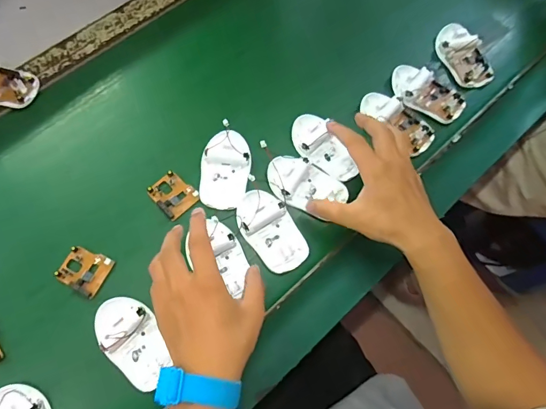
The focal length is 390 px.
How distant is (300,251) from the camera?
17.54 inches

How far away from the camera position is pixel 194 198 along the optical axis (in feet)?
1.468

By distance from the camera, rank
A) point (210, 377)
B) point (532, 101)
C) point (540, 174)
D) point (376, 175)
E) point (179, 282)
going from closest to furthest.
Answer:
1. point (210, 377)
2. point (179, 282)
3. point (376, 175)
4. point (532, 101)
5. point (540, 174)

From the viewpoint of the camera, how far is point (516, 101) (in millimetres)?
562

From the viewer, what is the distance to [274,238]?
0.445 m

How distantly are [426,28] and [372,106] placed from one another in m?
0.194

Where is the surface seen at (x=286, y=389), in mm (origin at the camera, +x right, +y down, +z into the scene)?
(18, 289, 621)

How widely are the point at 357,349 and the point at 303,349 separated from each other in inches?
9.41

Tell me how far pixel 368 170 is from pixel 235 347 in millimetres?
215

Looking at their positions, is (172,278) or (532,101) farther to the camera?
(532,101)

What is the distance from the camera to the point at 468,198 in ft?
2.969

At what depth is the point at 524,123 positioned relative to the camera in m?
0.538

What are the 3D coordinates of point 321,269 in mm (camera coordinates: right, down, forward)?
(53, 74, 450)

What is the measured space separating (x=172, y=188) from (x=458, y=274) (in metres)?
0.306

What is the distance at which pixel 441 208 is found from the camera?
505 mm

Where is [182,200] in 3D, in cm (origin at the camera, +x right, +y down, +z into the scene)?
(-10.8, -0.5, 44.6)

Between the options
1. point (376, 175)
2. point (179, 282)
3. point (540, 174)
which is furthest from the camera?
point (540, 174)

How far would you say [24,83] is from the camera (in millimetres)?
458

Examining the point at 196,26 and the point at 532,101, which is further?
the point at 196,26

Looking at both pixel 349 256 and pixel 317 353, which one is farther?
pixel 317 353

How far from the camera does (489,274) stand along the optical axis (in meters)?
1.110

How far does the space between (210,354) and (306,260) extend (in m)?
0.177

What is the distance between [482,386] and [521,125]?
33.0cm
